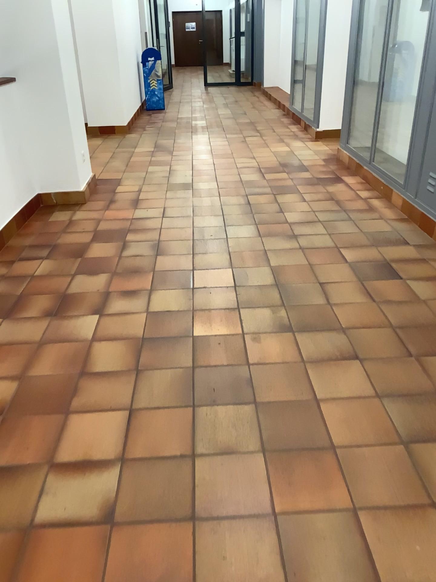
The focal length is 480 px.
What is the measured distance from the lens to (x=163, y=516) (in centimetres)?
149

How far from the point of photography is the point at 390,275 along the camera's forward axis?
291 centimetres

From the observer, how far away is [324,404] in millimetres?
1916

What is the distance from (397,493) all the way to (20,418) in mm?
1394

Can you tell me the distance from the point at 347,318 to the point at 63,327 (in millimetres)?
1462

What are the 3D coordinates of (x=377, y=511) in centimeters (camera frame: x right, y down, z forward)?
(49, 69, 148)

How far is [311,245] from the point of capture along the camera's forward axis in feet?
11.0

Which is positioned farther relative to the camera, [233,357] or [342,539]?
[233,357]

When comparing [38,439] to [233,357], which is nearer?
[38,439]

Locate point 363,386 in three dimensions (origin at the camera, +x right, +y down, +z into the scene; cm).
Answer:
(61, 42, 201)

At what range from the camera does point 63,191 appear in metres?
4.32

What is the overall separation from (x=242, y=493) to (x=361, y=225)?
261 centimetres

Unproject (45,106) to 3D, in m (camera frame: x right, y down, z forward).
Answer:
(-1.40, -1.45, 3.94)

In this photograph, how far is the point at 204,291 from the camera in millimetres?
2801

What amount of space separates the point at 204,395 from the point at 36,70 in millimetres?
3116

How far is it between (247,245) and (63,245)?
1321 millimetres

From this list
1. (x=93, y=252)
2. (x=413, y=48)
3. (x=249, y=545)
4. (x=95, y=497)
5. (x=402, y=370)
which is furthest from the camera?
(x=413, y=48)

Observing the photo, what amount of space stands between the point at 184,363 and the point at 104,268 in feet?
3.87

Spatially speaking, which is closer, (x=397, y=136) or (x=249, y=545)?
(x=249, y=545)

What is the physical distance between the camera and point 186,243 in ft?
11.3

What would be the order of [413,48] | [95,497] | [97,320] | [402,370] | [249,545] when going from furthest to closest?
[413,48] > [97,320] > [402,370] > [95,497] > [249,545]

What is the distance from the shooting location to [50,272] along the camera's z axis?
10.1ft

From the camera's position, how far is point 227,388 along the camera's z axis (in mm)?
2029
